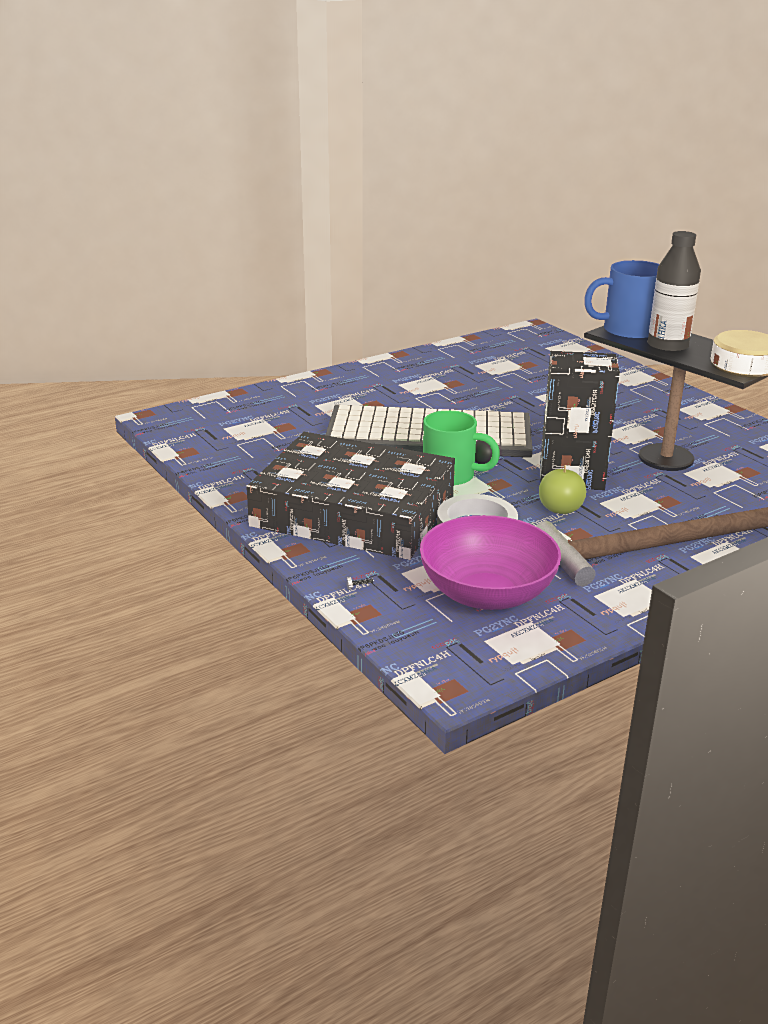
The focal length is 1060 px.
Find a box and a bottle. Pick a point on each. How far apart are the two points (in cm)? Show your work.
Box: at (580, 415), depth ~ 139.2 cm
Bottle: at (675, 295), depth ~ 139.1 cm
Offset in the image plane ~ 20.0 cm
Depth offset = 139.2 - 139.1 = 0.1 cm
Total distance = sqrt(offset in the image plane**2 + depth offset**2) = sqrt(20.0**2 + 0.1**2) = 20.0 cm
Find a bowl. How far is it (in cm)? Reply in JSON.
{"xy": [490, 560], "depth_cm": 126.5}
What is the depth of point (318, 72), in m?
2.357
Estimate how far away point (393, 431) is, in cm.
155.9
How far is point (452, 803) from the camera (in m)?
1.917
